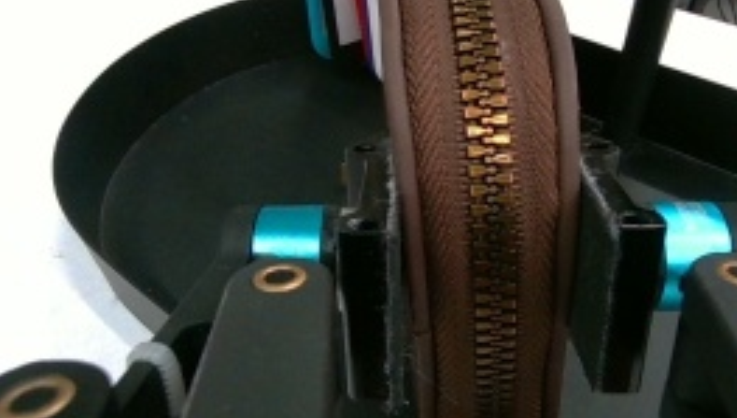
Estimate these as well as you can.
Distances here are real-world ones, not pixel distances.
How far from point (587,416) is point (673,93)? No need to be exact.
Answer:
~0.11 m.
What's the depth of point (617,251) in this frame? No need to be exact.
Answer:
~0.07 m.
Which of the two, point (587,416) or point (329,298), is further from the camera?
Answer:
Point (587,416).
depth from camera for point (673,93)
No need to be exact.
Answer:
~0.19 m.
